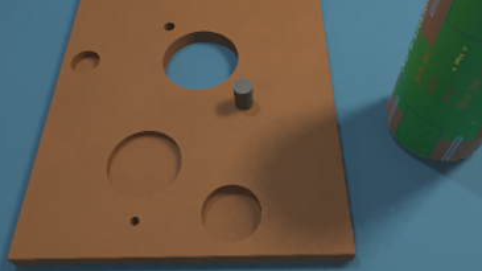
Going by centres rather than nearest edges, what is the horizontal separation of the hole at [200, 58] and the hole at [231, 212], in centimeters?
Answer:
10.1 cm
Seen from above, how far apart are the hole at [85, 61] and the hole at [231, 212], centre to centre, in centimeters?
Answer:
13.6 cm
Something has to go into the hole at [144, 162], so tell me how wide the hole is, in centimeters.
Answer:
4.0 cm
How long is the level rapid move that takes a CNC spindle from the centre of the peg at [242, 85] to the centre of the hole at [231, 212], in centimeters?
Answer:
6.6 cm
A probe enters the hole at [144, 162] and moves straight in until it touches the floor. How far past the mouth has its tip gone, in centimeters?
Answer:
0.5 cm
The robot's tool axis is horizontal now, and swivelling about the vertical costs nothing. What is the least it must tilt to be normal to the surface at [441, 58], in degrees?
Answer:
0 deg
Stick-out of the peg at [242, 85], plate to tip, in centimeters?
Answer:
1.6 cm
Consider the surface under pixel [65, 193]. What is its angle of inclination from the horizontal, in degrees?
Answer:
0 deg
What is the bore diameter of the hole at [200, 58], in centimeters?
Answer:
4.7 cm
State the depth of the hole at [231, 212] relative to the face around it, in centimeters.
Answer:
0.7 cm
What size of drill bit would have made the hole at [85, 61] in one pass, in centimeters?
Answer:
1.8 cm
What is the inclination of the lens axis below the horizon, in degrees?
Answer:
59 deg
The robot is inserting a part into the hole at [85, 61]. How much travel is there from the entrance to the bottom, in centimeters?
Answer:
0.6 cm
